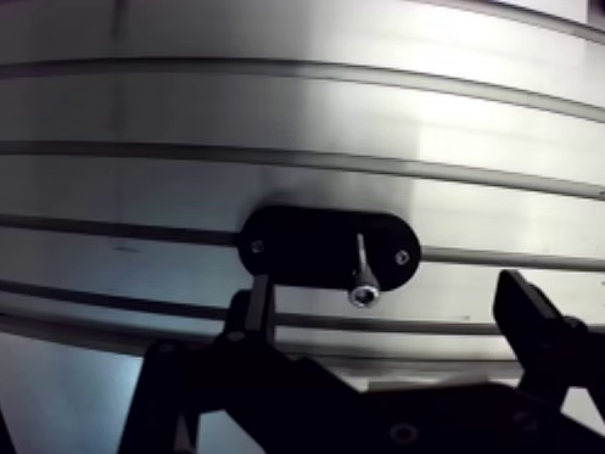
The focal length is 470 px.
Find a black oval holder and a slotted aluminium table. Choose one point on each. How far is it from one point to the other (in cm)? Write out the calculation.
Black oval holder: at (328, 248), depth ~ 25.9 cm
Slotted aluminium table: at (548, 147), depth ~ 25.1 cm
Difference in the image plane ~ 14.7 cm
Depth difference = 25.9 - 25.1 = 0.8 cm
Total distance = sqrt(difference in the image plane**2 + depth difference**2) = sqrt(14.7**2 + 0.8**2) = 14.7 cm
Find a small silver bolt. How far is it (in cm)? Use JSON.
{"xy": [362, 273], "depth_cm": 23.1}
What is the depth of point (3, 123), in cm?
25.0
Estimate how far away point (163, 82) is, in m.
0.244
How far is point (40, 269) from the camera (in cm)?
28.0
